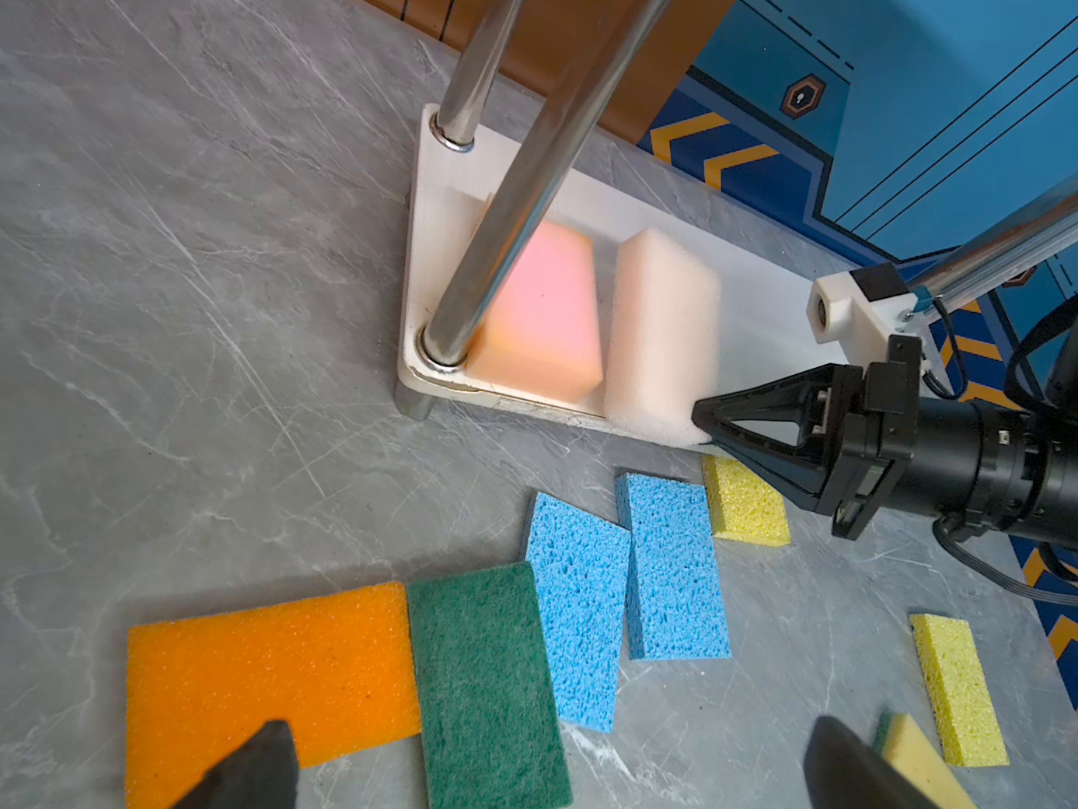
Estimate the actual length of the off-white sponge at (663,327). 117 mm
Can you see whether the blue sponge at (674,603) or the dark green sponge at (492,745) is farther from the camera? the blue sponge
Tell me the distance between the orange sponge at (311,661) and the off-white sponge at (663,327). 247 mm
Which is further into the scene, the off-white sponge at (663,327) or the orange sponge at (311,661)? the off-white sponge
